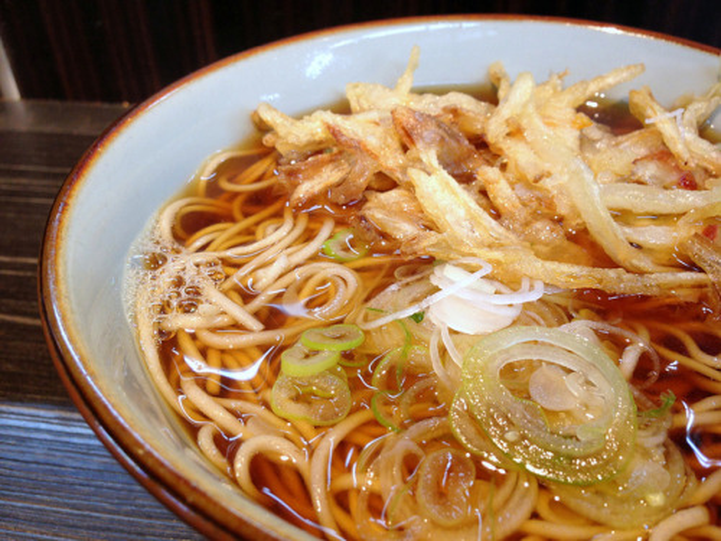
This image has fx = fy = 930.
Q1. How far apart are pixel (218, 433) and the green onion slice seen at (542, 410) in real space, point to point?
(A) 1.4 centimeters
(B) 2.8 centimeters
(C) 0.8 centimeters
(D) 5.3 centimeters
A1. D

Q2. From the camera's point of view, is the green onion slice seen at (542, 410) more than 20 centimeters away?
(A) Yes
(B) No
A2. B

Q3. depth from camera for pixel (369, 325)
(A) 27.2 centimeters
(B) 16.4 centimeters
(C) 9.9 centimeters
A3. B

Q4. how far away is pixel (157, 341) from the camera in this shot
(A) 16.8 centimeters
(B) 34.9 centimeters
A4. A

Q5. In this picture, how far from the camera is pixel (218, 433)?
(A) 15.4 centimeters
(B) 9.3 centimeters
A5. A

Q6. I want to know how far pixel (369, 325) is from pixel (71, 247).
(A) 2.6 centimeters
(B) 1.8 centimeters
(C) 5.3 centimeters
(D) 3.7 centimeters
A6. C

